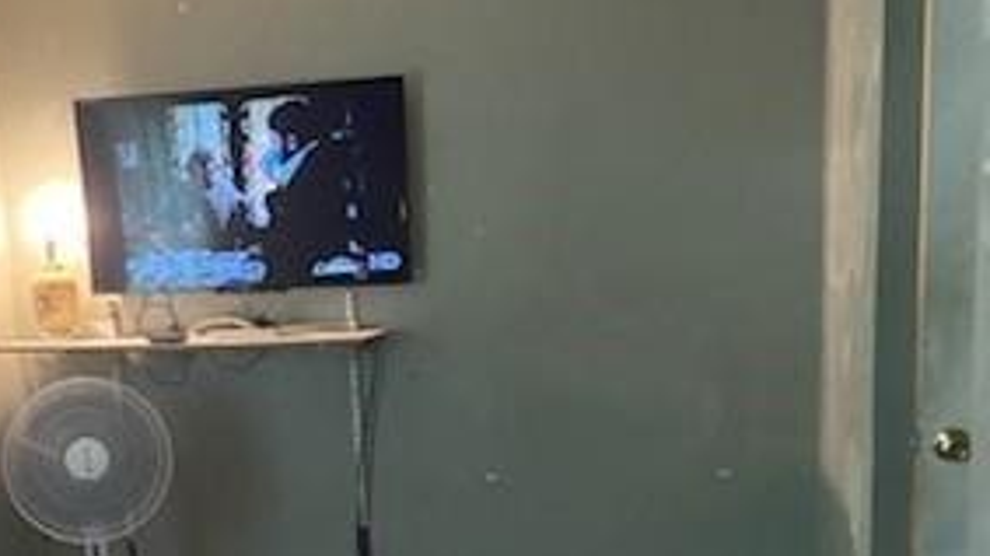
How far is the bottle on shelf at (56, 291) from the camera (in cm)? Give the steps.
Edges: (53, 238), (53, 335)
Physical size ≈ 30.1 cm
Size in the image = 335 - 238 = 97 px
Focal length ≈ 1270 px
Depth = focal length · physical size / size in the image = 1270 · 30.1 / 97 = 394.1 cm
